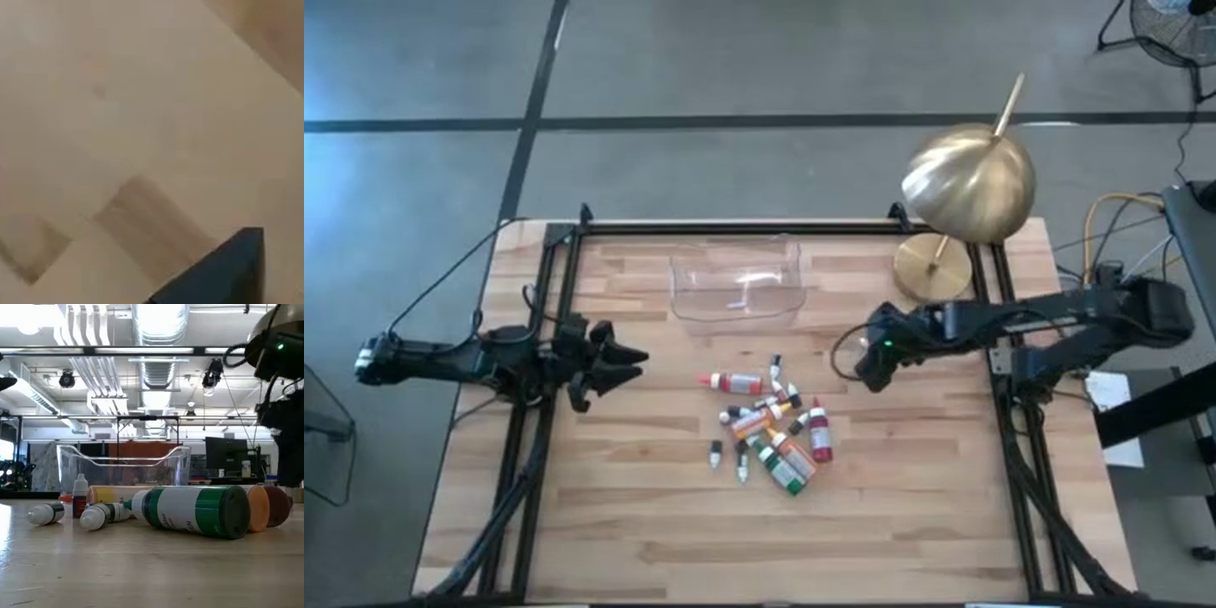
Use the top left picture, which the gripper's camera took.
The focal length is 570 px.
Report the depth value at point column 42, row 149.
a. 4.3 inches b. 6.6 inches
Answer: b
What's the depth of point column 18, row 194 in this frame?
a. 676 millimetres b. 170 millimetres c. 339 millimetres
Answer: b
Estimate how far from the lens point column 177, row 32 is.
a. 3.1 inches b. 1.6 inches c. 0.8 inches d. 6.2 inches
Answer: d
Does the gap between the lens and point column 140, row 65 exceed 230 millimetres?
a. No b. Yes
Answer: a
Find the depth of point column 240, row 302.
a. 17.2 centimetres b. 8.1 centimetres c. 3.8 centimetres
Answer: b
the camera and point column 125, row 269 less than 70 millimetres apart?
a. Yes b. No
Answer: b
